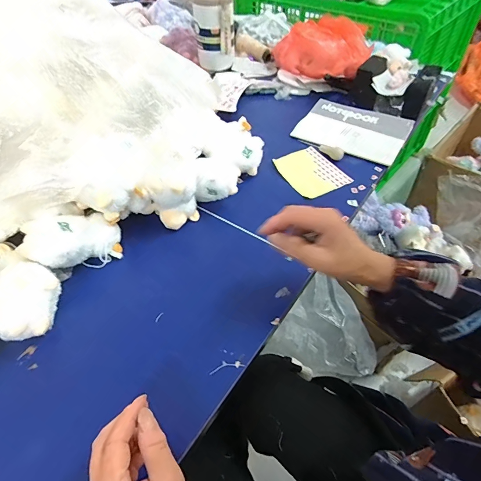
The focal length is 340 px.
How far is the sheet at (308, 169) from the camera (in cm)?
60.5
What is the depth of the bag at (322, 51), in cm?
80.2
